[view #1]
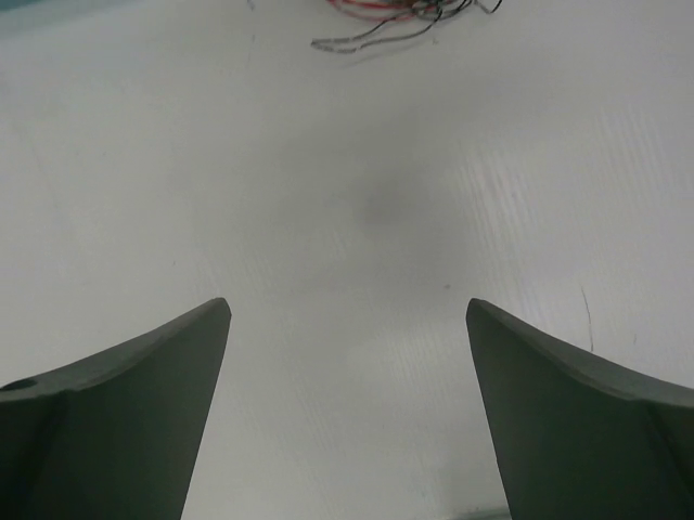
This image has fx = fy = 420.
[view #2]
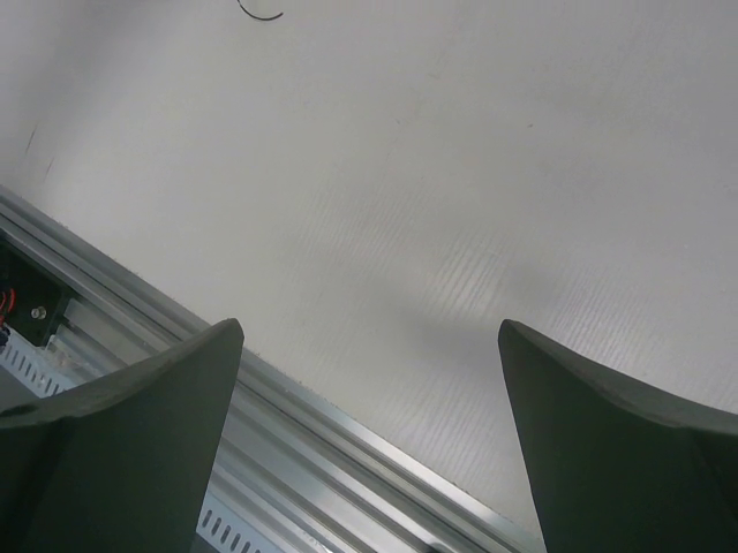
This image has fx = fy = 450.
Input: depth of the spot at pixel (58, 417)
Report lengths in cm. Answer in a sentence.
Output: The depth is 7.1 cm.
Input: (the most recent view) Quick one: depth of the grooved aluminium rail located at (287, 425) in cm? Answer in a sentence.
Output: That's 37.3 cm.
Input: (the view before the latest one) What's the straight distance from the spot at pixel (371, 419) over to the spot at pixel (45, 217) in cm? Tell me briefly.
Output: 32.5 cm or so.
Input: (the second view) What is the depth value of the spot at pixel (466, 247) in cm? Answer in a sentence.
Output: Its depth is about 33.6 cm.
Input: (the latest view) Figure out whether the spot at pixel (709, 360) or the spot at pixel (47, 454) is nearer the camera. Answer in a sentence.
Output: The spot at pixel (47, 454) is nearer.
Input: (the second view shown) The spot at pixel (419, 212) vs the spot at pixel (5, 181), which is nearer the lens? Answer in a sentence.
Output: The spot at pixel (419, 212) is in front.
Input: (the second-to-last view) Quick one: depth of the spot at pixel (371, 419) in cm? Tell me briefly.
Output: About 34.2 cm.
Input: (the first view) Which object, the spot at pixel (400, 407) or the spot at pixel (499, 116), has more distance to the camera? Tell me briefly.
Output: Farther: the spot at pixel (400, 407)
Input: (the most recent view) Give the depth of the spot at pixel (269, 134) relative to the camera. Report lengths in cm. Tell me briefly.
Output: 39.1 cm or so.
